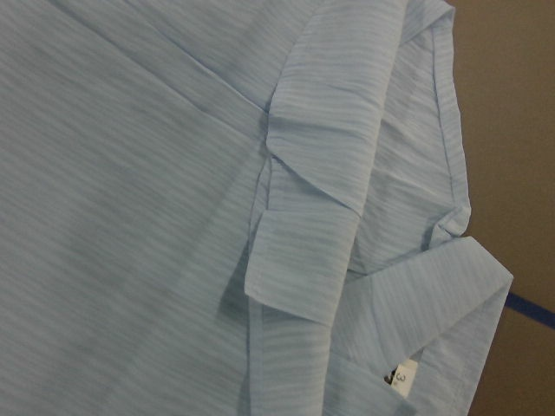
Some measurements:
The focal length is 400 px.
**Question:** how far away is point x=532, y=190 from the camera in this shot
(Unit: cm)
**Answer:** about 27.8 cm

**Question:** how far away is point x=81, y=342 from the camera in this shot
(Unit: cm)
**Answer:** about 20.6 cm

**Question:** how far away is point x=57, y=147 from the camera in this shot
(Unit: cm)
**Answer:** about 22.5 cm

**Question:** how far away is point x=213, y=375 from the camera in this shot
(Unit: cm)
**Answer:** about 21.1 cm

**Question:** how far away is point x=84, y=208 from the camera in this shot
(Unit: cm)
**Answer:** about 22.1 cm

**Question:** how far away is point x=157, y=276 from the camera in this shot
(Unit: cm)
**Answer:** about 21.8 cm

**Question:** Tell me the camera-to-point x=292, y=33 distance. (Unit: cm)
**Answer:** about 27.0 cm

